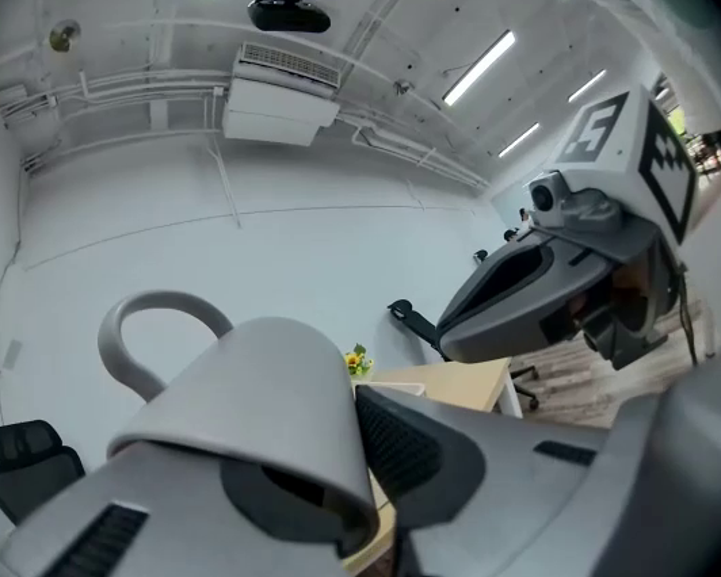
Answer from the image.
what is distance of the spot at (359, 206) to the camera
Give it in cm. 199.2 cm
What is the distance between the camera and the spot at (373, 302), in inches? 64.3 in
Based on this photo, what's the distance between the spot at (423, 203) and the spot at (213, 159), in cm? 263.4 cm
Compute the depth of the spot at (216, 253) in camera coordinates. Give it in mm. 1063 mm
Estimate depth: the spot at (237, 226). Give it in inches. 47.4 in
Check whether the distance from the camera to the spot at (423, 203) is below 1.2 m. no
